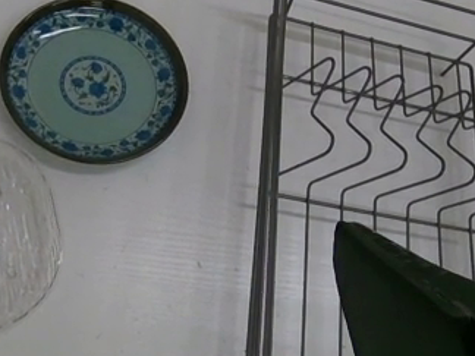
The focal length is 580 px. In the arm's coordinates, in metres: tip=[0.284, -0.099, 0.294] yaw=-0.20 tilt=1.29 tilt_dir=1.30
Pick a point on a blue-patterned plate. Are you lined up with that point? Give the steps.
Blue-patterned plate: at (91, 72)
Where the gripper would land if it went straight down: (76, 344)
Error right in the image ~ -0.002 m
Error up in the image ~ 0.214 m
Image right, in the arm's axes = (cos(yaw), sin(yaw)) = (cos(-0.20), sin(-0.20)) = (0.980, -0.199)
Image up, in the arm's axes = (-sin(yaw), cos(yaw)) = (0.199, 0.980)
Move = error right * image right + error up * image up = -0.002 * (0.980, -0.199) + 0.214 * (0.199, 0.980) = (0.041, 0.210) m
New position = tip + move = (0.284, -0.099) + (0.041, 0.210) = (0.325, 0.111) m
Distance to move = sqrt(0.041**2 + 0.210**2) = 0.214 m
Lined up (within 0.02 m)? 0.214 >= 0.02, so no
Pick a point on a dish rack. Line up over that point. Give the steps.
Dish rack: at (393, 128)
Where the gripper would land if it went straight down: (76, 344)
Error right in the image ~ 0.276 m
Error up in the image ~ 0.196 m
Image right, in the arm's axes = (cos(yaw), sin(yaw)) = (cos(-0.20), sin(-0.20)) = (0.980, -0.199)
Image up, in the arm's axes = (-sin(yaw), cos(yaw)) = (0.199, 0.980)
Move = error right * image right + error up * image up = 0.276 * (0.980, -0.199) + 0.196 * (0.199, 0.980) = (0.309, 0.137) m
New position = tip + move = (0.284, -0.099) + (0.309, 0.137) = (0.593, 0.038) m
Distance to move = sqrt(0.309**2 + 0.137**2) = 0.338 m
Already lined up (within 0.02 m)? 0.338 >= 0.02, so no
